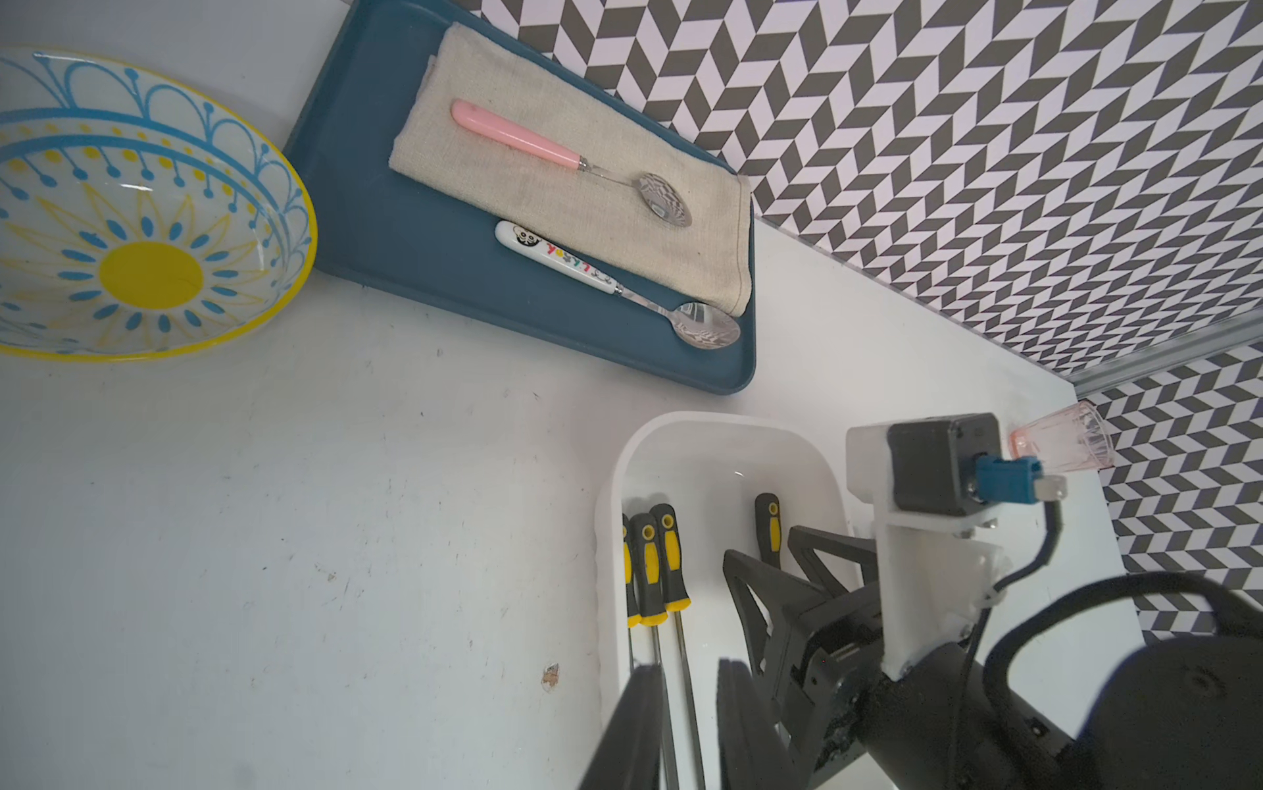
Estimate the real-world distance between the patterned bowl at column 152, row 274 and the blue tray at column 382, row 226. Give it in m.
0.108 metres

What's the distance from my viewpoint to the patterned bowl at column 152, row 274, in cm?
21.7 centimetres

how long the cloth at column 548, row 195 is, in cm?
28.4 centimetres

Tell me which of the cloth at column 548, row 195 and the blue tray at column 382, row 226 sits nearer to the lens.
the blue tray

